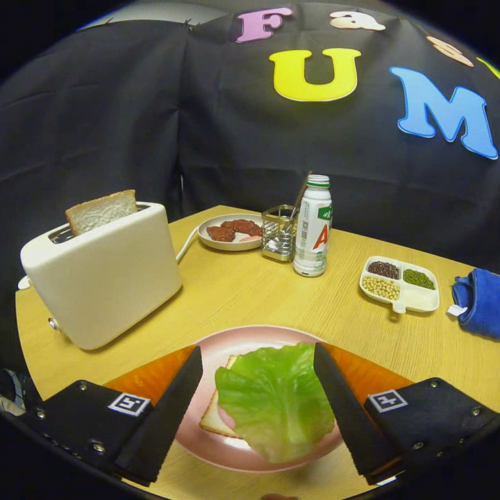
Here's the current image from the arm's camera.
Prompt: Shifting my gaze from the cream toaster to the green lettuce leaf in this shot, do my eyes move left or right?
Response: right

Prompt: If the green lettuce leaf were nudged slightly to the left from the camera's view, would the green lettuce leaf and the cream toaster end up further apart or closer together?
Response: closer together

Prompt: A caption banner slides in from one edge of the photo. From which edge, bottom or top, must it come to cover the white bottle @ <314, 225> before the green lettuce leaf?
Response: top

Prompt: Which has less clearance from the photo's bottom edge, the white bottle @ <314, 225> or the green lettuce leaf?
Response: the green lettuce leaf

